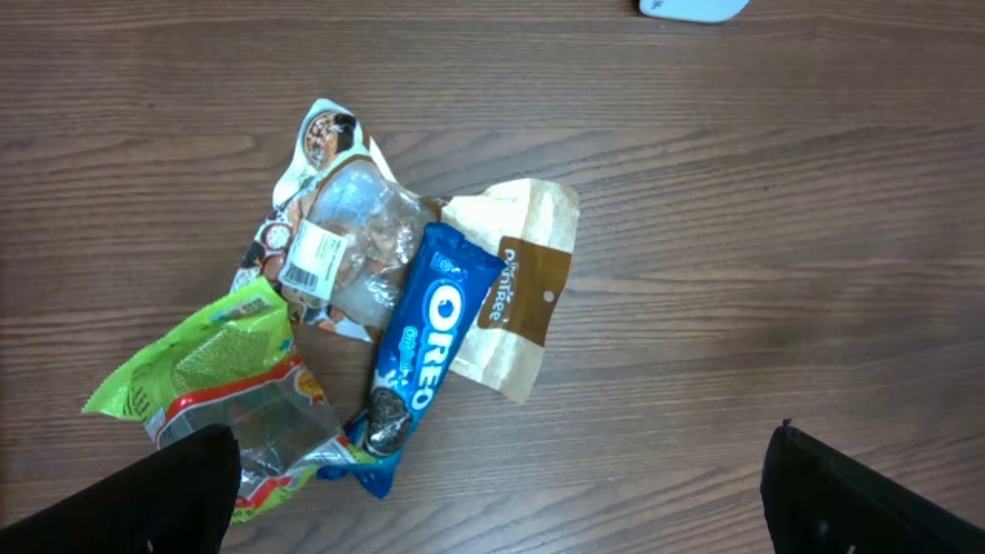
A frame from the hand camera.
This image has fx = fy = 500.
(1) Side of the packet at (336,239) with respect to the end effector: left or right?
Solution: Left
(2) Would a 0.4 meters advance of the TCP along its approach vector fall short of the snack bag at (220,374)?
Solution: No
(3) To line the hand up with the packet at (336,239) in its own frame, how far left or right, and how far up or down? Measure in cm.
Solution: Left by 10.5 centimeters / down by 5.0 centimeters
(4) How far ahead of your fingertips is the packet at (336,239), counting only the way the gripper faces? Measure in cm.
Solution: 23.8 centimeters
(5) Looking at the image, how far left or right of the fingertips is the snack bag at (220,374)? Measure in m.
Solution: Left by 0.170 meters
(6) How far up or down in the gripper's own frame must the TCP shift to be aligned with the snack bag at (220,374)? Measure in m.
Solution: Down by 0.118 meters
